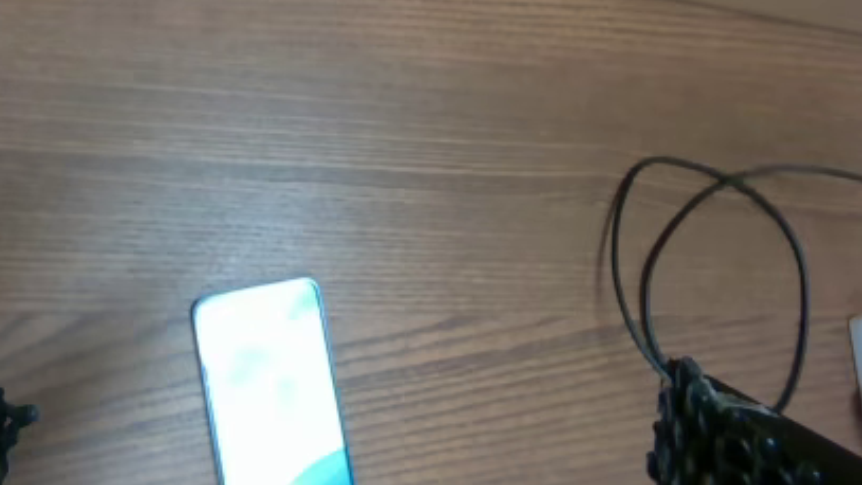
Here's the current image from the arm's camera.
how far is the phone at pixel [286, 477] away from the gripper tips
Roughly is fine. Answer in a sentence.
Measured from the fingertips, the phone at pixel [286, 477] is 13 in away.
